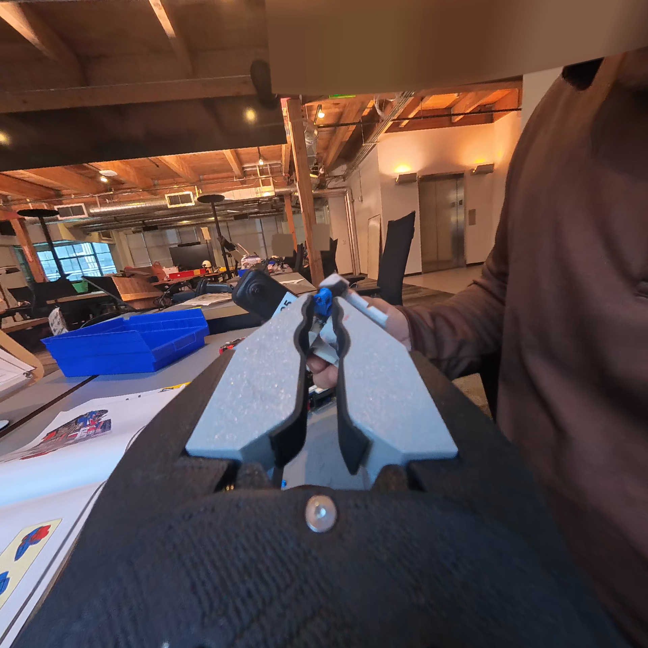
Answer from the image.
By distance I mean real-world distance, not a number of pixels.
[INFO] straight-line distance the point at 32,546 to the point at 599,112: 48.4 cm
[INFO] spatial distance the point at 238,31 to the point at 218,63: 43.3 cm
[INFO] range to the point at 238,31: 308.1 cm
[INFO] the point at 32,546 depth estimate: 18.8 cm
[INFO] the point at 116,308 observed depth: 343.6 cm
